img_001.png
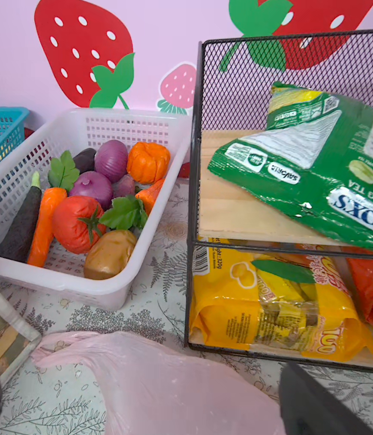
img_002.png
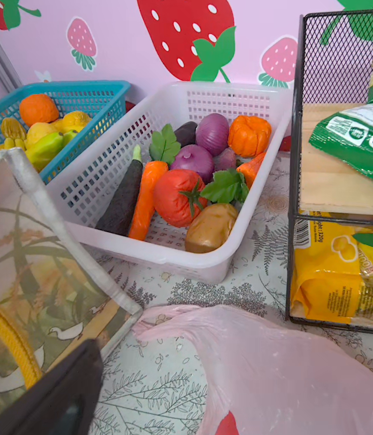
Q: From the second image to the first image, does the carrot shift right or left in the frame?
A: left
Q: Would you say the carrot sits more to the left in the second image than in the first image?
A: no
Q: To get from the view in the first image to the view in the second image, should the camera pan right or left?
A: left
